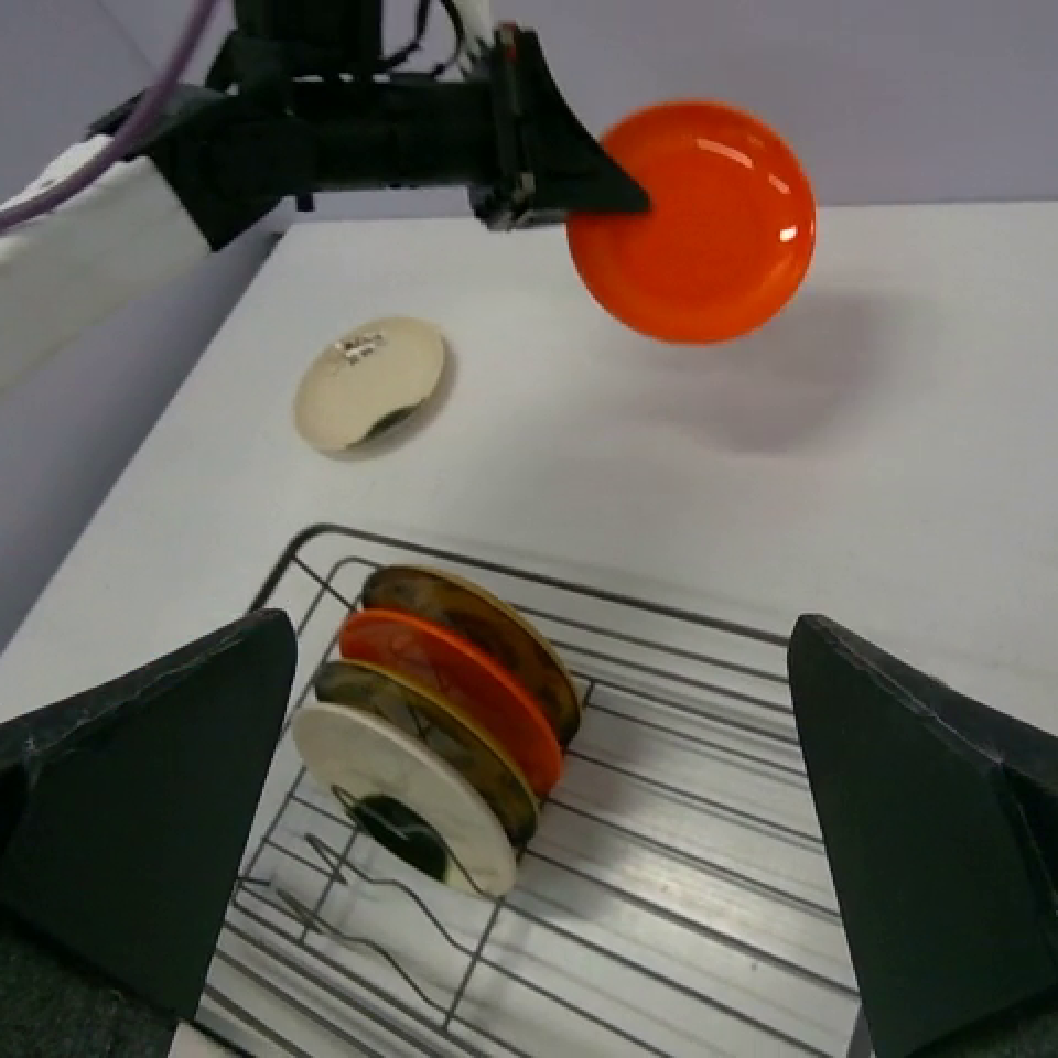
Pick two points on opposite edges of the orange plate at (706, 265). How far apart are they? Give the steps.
Real span ≈ 13.9 cm
Opposite edges: (649, 336), (745, 113)
Apparent span = sqrt((745 - 649)^2 + (336 - 113)^2) = 243 px
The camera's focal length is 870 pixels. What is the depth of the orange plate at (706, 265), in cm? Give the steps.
Distance from the camera = focal length * real span / apparent span = 870 * 13.9 / 243 = 49.8 cm
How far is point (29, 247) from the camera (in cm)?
35.5
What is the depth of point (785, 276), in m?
0.506
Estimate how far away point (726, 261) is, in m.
0.516
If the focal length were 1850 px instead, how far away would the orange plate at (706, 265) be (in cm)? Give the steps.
Distance from the camera = focal length * real span / apparent span = 1850 * 13.9 / 243 = 105.8 cm
